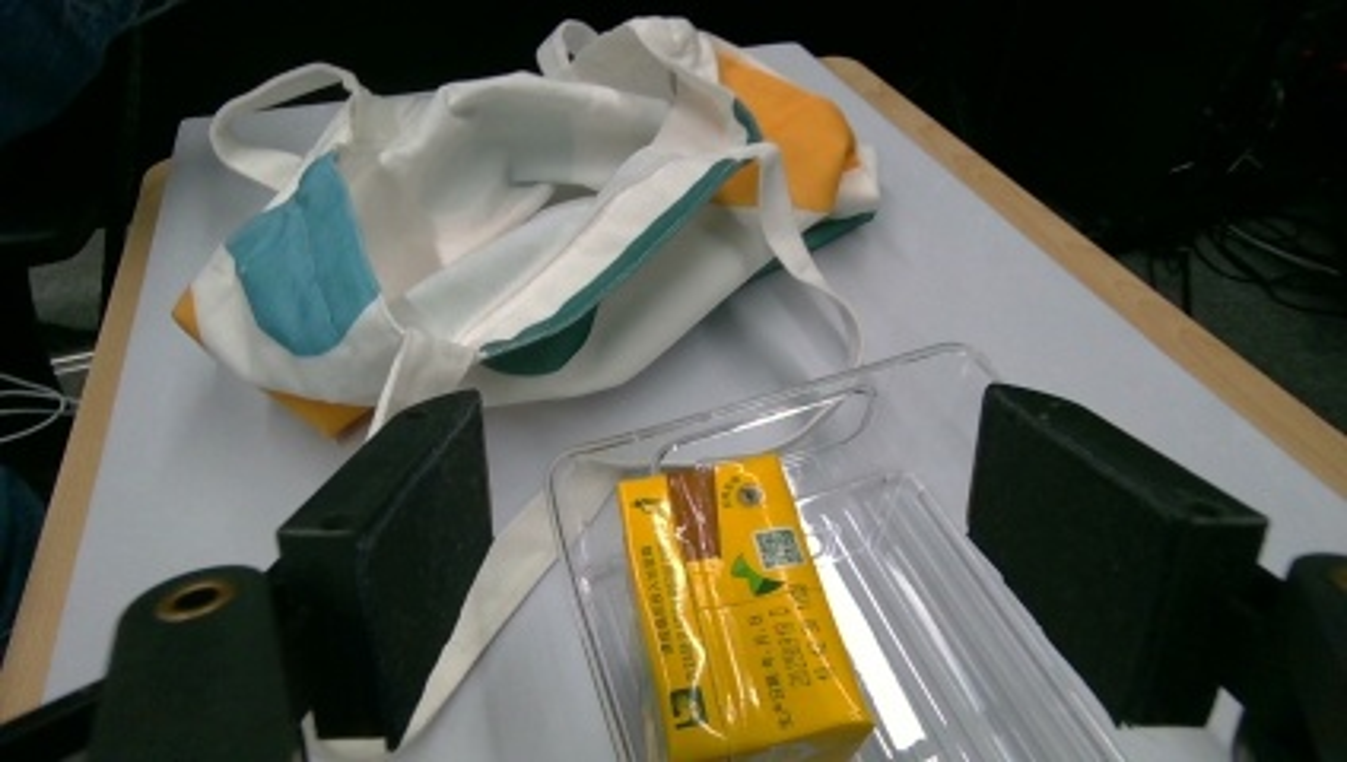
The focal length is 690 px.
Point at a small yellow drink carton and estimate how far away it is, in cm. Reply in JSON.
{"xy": [760, 700], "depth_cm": 13.0}
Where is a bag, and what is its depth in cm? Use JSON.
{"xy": [573, 249], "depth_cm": 27.4}
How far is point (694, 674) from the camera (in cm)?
13.3
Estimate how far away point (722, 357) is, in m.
0.354
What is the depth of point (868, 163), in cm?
41.9
